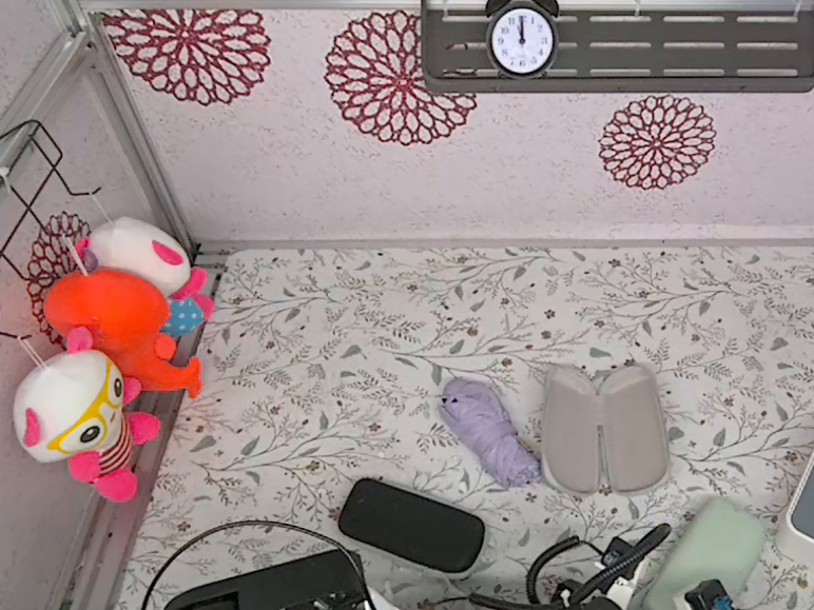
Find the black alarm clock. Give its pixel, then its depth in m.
(523, 39), 0.919 m
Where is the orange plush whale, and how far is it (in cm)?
(121, 314), 89.7 cm
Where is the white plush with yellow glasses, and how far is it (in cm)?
(72, 406), 81.5 cm
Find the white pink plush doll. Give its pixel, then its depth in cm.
(130, 246), 95.5 cm
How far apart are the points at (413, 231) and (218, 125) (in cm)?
32.7
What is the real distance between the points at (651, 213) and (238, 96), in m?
0.635
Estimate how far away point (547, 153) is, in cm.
116.0
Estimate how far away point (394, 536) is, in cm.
90.7
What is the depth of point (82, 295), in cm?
90.8
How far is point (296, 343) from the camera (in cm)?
111.9
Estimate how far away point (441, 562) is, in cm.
87.9
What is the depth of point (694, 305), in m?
1.170
